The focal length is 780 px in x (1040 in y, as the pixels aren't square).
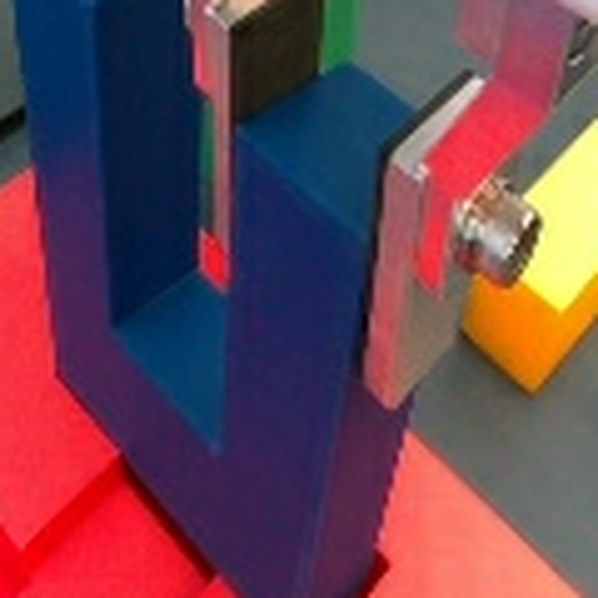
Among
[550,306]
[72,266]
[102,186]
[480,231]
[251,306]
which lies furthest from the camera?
[550,306]

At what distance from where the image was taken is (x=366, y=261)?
0.129 m

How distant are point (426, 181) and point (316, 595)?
92 mm

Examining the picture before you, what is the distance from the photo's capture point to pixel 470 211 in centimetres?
11.7

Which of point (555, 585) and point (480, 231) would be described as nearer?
point (480, 231)

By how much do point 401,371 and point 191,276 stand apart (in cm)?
9.7

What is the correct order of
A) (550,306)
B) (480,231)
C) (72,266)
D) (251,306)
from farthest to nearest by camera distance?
(550,306) → (72,266) → (251,306) → (480,231)

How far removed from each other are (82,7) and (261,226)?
5.2 centimetres

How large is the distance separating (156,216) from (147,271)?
0.037ft

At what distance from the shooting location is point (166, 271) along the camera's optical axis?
0.689 feet

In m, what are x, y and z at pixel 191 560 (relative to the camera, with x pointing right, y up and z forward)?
(-0.031, -0.056, 0.217)

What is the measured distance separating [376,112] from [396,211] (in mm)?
35

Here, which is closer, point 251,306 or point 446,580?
point 251,306

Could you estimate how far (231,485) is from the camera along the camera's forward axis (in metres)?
0.181

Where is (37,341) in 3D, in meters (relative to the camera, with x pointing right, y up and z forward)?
(-0.081, -0.010, 0.240)

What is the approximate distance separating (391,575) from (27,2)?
136 millimetres

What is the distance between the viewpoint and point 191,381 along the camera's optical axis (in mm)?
192

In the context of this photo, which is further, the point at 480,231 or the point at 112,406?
the point at 112,406

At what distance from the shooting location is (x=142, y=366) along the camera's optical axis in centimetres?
19.4

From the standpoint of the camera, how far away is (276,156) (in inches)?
5.42

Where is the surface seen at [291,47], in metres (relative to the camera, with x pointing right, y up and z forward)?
(-0.001, 0.033, 0.145)

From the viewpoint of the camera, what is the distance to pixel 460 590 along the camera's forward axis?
202 mm

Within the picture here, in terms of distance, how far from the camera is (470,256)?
11.8cm
